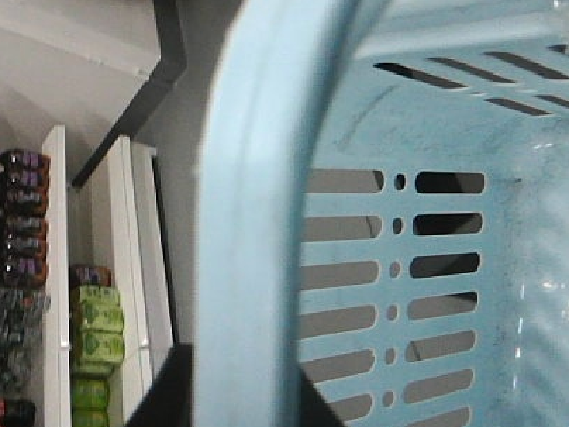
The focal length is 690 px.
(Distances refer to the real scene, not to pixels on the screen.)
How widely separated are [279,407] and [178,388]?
0.078ft

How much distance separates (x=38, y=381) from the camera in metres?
2.106

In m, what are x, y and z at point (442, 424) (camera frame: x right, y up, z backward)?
(0.067, -0.091, -0.307)

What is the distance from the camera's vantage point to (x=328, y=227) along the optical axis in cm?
29.2

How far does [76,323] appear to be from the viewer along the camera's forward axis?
2.147m

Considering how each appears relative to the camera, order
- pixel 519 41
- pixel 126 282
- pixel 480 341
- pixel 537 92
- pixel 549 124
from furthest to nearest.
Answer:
pixel 126 282 → pixel 480 341 → pixel 549 124 → pixel 537 92 → pixel 519 41

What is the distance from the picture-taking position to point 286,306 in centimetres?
8.2

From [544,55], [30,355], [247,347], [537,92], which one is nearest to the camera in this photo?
[247,347]

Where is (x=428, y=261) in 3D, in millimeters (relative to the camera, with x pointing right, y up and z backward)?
(61, -20, -301)

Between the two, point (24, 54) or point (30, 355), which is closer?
point (30, 355)

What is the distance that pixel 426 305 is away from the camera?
0.997 feet

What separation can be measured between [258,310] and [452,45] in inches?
4.88

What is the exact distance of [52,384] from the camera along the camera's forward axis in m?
2.017

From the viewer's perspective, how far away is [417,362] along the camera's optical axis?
294 millimetres

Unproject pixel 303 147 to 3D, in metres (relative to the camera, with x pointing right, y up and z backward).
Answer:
(0.002, 0.008, -0.085)

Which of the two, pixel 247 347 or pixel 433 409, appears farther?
pixel 433 409

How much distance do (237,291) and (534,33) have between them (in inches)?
4.50

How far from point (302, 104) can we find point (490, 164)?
0.771 ft

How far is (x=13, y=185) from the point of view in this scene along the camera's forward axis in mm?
2294

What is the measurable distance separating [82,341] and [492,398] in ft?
6.477

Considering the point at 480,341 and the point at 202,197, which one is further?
the point at 480,341

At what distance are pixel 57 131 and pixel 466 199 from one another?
236.4 centimetres

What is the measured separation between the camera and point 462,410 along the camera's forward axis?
0.312 meters
